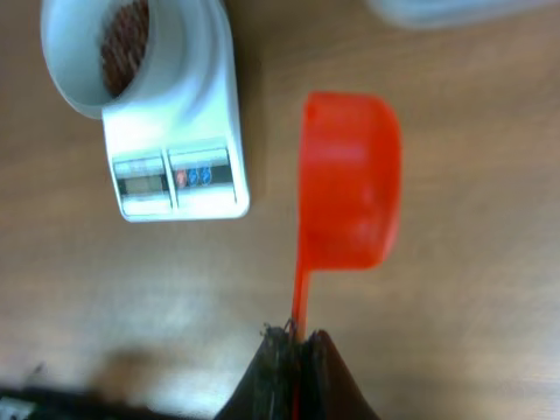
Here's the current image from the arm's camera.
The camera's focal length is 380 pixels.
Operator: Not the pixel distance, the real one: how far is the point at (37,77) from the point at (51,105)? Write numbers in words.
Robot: four centimetres
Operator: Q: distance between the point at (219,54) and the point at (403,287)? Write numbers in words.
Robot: twenty-four centimetres
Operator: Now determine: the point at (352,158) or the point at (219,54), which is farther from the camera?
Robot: the point at (219,54)
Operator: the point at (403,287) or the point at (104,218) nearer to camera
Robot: the point at (403,287)
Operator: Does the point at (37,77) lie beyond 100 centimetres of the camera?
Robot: no
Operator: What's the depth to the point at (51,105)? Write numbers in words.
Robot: forty-seven centimetres
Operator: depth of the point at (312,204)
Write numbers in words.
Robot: nine centimetres
